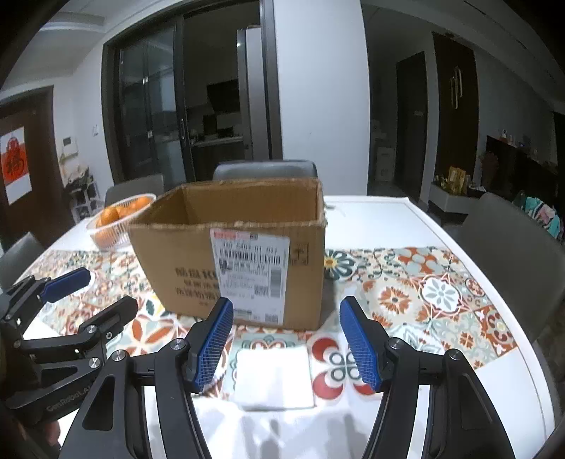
Input: Pixel 308,279 — depth, in cm? Tell me briefly.
Output: Depth: 20 cm.
Input: Estimate the camera's range to pixel 101,261. Give it in cm. Answer in a sentence.
Output: I'd say 41 cm.
Input: Between pixel 197,154 and pixel 444,131, how far is it, in cm? Answer in a sentence.
Output: They're about 349 cm apart.
Input: What's the camera's distance to pixel 197,154, in cm? Answer in a sentence.
Output: It's about 313 cm away.
